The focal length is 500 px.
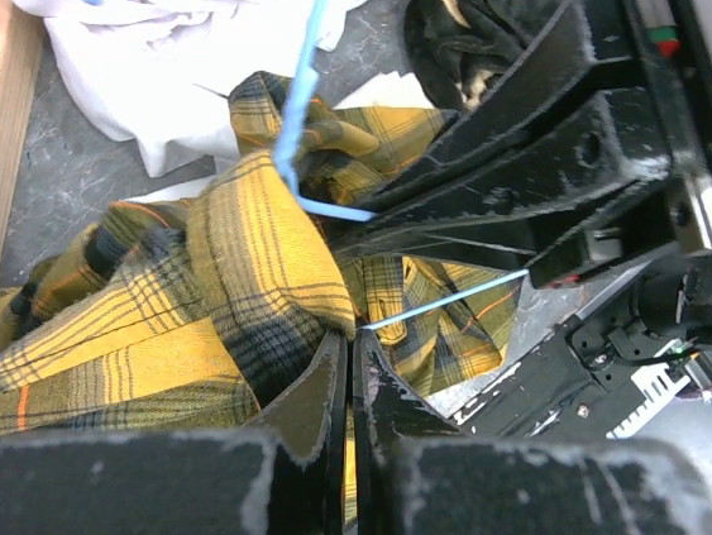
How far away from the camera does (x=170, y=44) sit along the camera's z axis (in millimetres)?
441

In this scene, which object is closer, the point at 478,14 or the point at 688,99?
the point at 688,99

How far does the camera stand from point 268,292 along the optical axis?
131mm

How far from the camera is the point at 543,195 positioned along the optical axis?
13.4cm

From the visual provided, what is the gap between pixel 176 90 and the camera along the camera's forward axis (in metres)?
0.398

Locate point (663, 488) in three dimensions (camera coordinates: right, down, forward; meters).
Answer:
(0.020, 0.014, 0.031)

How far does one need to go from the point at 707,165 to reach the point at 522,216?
0.045 m

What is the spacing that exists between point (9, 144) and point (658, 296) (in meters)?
0.591

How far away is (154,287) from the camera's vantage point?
14.2 centimetres

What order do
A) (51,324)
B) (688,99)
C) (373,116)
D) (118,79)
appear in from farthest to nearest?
1. (373,116)
2. (118,79)
3. (51,324)
4. (688,99)

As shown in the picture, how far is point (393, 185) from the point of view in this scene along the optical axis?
17.6cm

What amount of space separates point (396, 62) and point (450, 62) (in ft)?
0.201

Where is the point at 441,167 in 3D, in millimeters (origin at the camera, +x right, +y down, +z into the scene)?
(28, -33, 163)

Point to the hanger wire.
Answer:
(305, 91)

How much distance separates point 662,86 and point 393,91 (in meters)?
0.379

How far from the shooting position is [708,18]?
0.362ft

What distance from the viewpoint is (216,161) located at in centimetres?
44.5

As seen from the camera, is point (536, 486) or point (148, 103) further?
point (148, 103)

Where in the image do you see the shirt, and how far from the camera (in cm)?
(263, 243), 13.2 cm
